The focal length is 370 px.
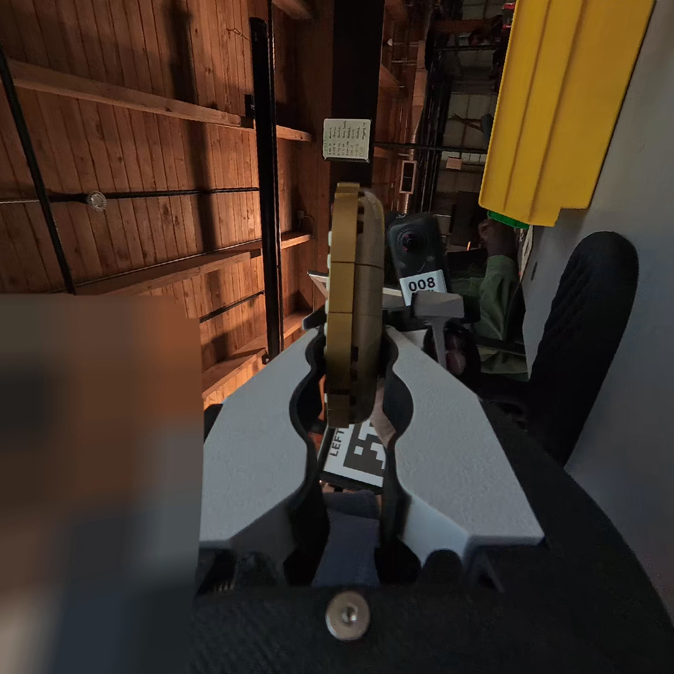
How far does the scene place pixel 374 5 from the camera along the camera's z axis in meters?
4.38

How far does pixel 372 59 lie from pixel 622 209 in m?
5.36

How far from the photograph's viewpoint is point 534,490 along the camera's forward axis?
6.8 centimetres

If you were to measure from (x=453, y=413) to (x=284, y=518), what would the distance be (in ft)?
0.15

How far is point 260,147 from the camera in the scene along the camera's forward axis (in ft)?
12.84

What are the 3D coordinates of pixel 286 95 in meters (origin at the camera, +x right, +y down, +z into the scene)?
(-0.605, -2.959, 4.804)

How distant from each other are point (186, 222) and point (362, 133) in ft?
6.43

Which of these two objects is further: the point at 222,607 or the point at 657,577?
the point at 657,577

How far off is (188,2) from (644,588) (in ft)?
14.45

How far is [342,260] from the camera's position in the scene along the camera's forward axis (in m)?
0.12

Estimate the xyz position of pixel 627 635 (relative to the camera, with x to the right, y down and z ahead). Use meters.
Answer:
(0.041, 0.042, 0.047)

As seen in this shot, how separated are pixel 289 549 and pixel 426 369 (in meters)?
0.06

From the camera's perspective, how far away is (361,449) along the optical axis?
0.91 metres

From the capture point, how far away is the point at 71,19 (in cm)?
248.2

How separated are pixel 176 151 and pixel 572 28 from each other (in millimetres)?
3708

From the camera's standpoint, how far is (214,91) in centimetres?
368.4

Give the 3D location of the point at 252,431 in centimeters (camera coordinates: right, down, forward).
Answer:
(-1.9, 2.2, 8.5)

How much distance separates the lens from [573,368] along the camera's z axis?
235 millimetres

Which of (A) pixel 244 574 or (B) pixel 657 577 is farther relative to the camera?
(B) pixel 657 577

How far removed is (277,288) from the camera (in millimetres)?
4528
